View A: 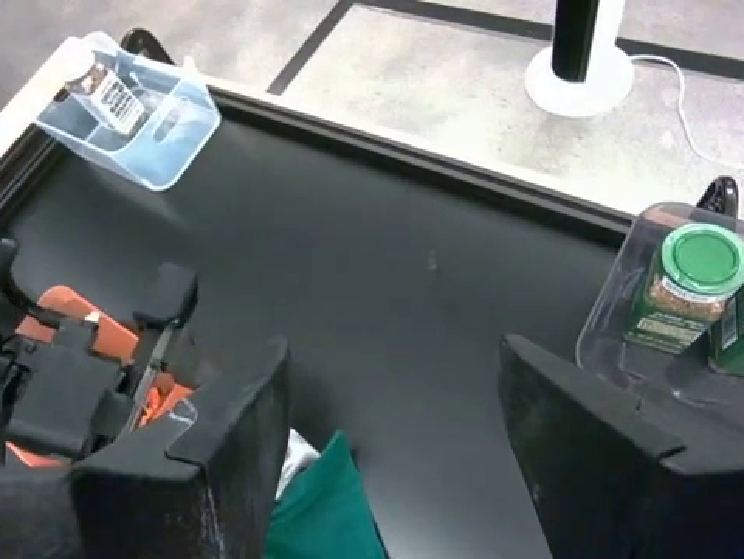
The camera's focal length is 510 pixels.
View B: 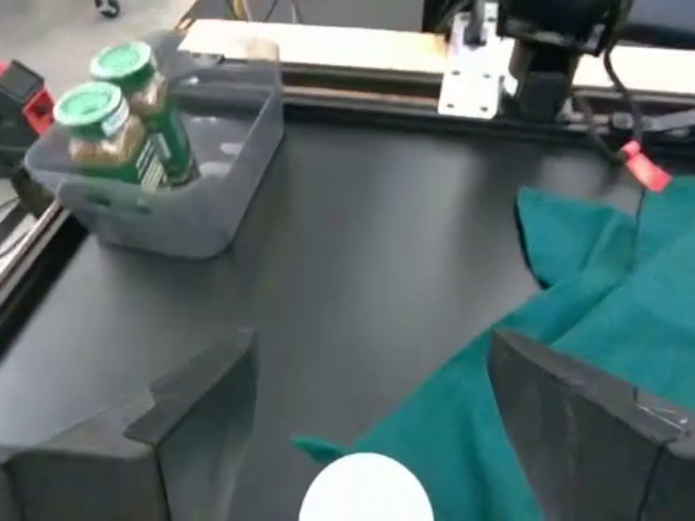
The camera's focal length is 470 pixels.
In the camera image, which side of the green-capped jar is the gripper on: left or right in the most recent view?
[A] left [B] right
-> B
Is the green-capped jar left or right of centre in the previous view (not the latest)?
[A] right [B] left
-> A
